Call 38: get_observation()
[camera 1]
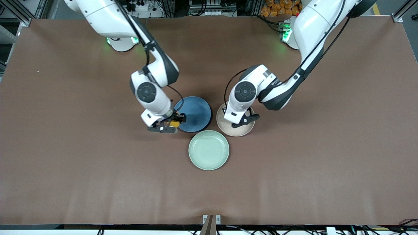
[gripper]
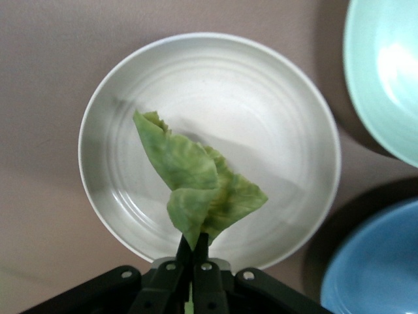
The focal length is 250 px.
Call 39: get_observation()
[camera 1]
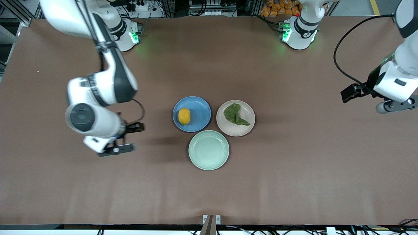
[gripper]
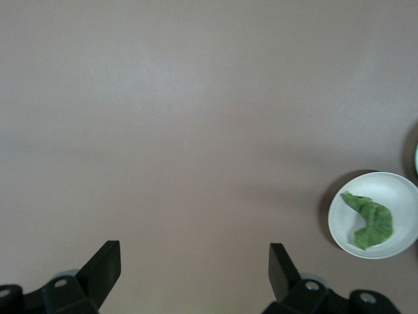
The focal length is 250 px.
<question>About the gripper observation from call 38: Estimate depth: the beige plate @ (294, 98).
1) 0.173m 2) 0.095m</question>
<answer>1</answer>
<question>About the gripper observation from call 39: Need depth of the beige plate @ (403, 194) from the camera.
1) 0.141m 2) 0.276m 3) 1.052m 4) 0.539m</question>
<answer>4</answer>
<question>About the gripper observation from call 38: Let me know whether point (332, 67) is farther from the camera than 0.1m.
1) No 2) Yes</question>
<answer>2</answer>
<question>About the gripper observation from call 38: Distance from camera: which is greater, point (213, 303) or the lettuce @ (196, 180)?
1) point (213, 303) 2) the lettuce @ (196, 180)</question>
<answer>2</answer>
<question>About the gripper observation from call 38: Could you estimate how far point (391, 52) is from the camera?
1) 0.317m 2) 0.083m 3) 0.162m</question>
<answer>3</answer>
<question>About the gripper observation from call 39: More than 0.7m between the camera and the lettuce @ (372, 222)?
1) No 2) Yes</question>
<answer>1</answer>
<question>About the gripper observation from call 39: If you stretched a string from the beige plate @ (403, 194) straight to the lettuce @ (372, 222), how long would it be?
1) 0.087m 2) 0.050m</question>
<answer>1</answer>
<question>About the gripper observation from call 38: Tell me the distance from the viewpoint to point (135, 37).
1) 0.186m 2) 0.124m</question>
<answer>1</answer>
